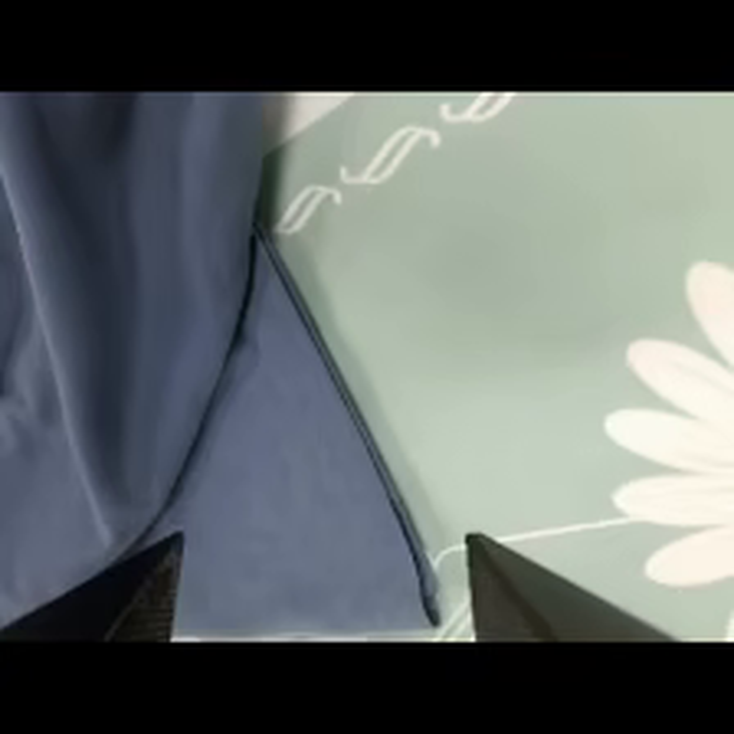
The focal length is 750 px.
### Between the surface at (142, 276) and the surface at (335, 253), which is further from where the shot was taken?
surface at (142, 276)

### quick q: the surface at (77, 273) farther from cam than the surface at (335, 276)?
yes

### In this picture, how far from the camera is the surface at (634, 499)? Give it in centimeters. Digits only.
21.2

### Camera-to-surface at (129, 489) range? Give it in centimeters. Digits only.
32.8

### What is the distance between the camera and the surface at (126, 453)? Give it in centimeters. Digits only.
32.1

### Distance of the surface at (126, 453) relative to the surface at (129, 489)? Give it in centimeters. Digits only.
1.8

